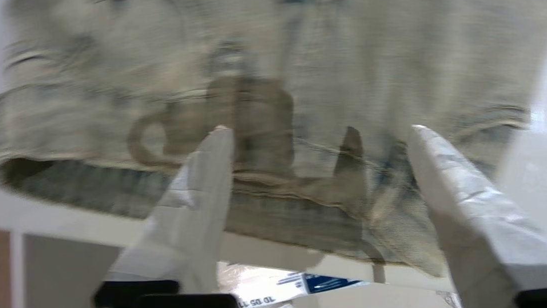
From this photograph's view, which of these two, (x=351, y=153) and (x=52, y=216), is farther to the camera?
(x=52, y=216)

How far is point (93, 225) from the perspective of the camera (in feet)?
0.932

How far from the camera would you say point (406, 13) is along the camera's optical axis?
17.0 cm

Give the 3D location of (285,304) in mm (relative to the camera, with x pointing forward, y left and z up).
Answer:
(431, -16, -200)

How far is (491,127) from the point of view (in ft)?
0.539

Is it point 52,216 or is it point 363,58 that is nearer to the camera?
point 363,58

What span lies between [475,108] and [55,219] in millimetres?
332

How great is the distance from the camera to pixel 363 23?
7.02 inches

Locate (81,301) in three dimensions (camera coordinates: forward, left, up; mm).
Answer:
(445, 254, -195)

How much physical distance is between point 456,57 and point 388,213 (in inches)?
3.63

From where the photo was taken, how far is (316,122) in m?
0.192

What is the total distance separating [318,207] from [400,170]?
5.7 centimetres

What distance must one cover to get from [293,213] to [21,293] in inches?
13.51

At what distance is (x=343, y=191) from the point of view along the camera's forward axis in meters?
0.195

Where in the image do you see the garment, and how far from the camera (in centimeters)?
(291, 68), 18.8 centimeters

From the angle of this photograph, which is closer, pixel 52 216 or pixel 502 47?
pixel 502 47

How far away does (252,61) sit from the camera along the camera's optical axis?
185 mm

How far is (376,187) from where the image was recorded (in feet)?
0.613
